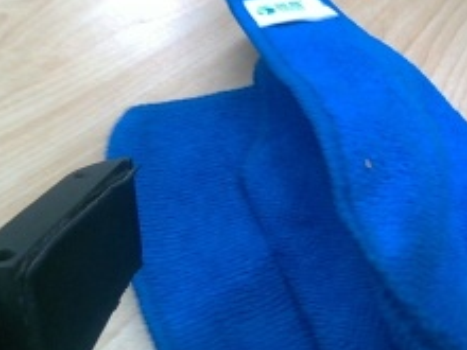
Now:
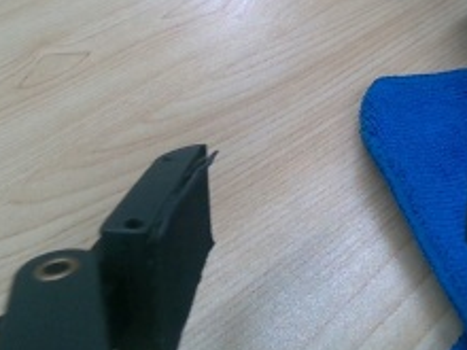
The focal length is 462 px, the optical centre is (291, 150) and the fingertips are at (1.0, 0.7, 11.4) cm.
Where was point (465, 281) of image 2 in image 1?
[170, 305]
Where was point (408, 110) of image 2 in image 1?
[156, 137]
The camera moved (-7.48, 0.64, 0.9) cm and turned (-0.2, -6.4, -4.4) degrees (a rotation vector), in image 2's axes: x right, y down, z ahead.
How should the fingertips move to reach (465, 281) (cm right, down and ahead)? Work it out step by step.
In image 1: (170, 305)
Lens distortion: small
With the camera's turn undone = (170, 305) rotated by (0.2, 6.4, 4.4) degrees = (213, 292)
Shift in x = 213 - 465 = -252 px
Pixels from centre = 213 - 291 = -78 px
Depth = (focal length * move right - pixels from centre * move ahead) / shift = (462 * (-7.48) - (-78) * 0.9) / (-252) = (-3455.76 - (-70.2)) / (-252) = -3385.56 / (-252) = 13.4 cm
Right of the camera = (x - centre x) * depth / focal length = (465 - 291) * 13.4 / 462 = 5.0 cm
Down from the camera = (y - centre y) * depth / focal length = (281 - 150) * 13.4 / 462 = 3.8 cm
From the fingertips = (right, down, depth) - fingertips = (5.0, 3.8, 13.4) - (1.0, 0.7, 11.4) = (4.0, 3.1, 2.0) cm
If I closed now, would that point be between the fingertips? no
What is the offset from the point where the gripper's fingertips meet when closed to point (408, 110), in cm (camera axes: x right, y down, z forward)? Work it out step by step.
In image 1: (156, 137)
Lens distortion: small
With the camera's turn undone = (156, 137) rotated by (0.2, 6.4, 4.4) degrees = (212, 128)
Shift in x = 212 - 408 = -196 px
Pixels from centre = 212 - 291 = -79 px
Depth = (focal length * move right - pixels from centre * move ahead) / shift = (462 * (-7.48) - (-79) * 0.9) / (-196) = (-3455.76 - (-71.1)) / (-196) = -3384.66 / (-196) = 17.3 cm
Right of the camera = (x - centre x) * depth / focal length = (408 - 291) * 17.3 / 462 = 4.4 cm
Down from the camera = (y - centre y) * depth / focal length = (110 - 150) * 17.3 / 462 = -1.5 cm
From the fingertips = (right, down, depth) - fingertips = (4.4, -1.5, 17.3) - (1.0, 0.7, 11.4) = (3.4, -2.2, 5.9) cm
If I closed now, would that point be between the fingertips? no
